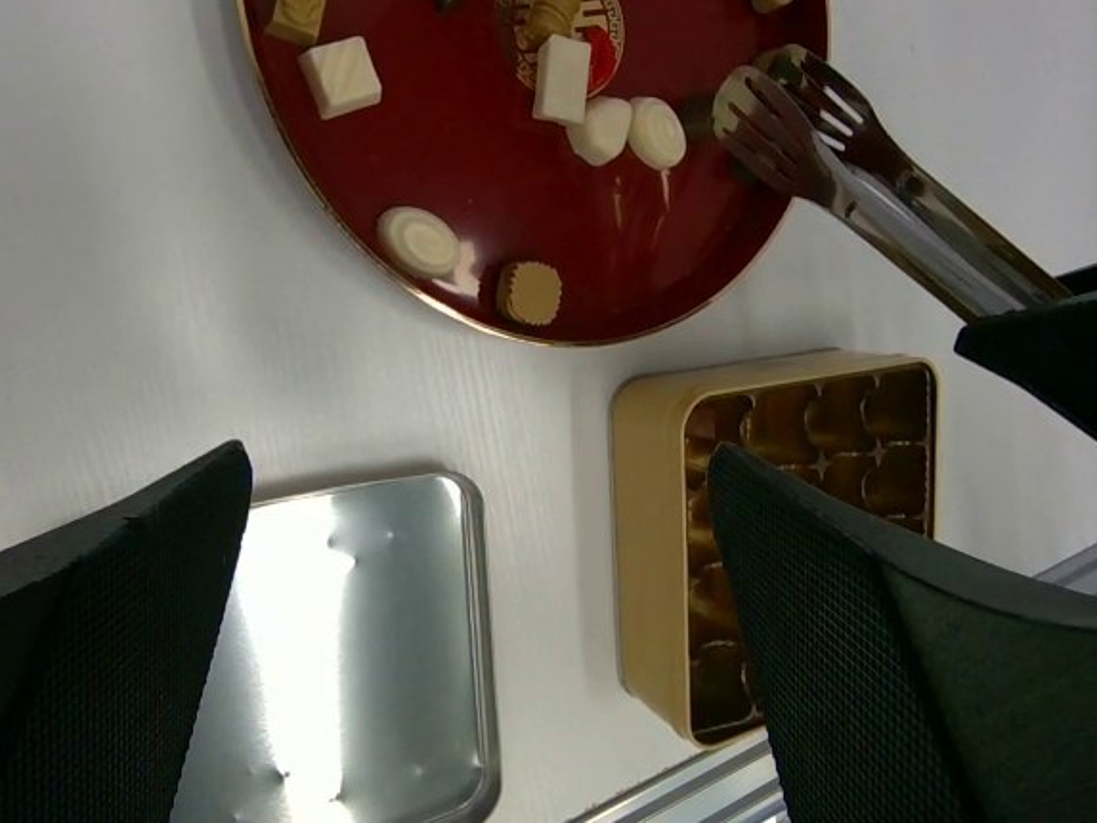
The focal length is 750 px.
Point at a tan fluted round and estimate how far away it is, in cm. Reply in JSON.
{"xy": [532, 291], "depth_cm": 33.8}
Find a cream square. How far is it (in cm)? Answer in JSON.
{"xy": [341, 77], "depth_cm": 29.7}
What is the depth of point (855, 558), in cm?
9.2
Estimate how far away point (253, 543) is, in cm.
31.4
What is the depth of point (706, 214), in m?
0.397
